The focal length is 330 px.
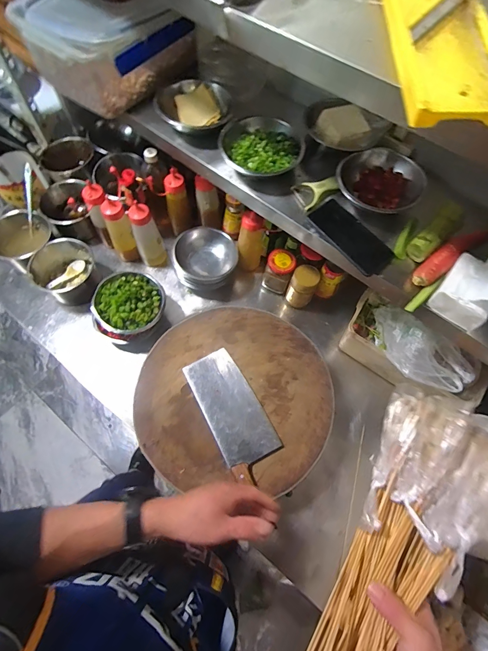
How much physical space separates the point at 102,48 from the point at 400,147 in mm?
623

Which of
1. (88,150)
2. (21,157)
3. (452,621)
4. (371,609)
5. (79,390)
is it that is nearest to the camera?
(371,609)

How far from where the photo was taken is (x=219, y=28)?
46.3cm

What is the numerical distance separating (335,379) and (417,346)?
0.27 meters

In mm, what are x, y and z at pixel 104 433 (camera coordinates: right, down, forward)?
(-681, 530, 1609)

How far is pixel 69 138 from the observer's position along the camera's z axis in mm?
951

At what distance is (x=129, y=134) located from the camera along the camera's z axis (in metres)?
1.03

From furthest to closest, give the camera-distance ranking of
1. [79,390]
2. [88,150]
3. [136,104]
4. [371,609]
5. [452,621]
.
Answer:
[79,390]
[88,150]
[136,104]
[452,621]
[371,609]

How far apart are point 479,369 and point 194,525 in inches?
26.65

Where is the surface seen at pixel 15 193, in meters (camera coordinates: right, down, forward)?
(-0.601, -0.349, 0.866)

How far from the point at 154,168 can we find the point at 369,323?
2.218ft

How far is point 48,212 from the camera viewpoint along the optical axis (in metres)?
0.92

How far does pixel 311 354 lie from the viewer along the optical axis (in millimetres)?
746

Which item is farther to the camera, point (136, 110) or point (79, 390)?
point (79, 390)

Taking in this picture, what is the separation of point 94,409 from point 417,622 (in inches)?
61.55

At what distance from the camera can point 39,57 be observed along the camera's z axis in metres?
0.75

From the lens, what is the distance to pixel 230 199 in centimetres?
88.3

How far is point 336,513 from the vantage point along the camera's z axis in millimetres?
689

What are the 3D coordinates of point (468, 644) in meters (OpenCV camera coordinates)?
(0.393, 0.557, 0.574)

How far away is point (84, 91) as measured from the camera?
71.0 cm

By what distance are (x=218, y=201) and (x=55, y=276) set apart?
0.49 metres

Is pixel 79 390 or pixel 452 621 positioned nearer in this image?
pixel 452 621

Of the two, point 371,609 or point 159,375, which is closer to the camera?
point 371,609
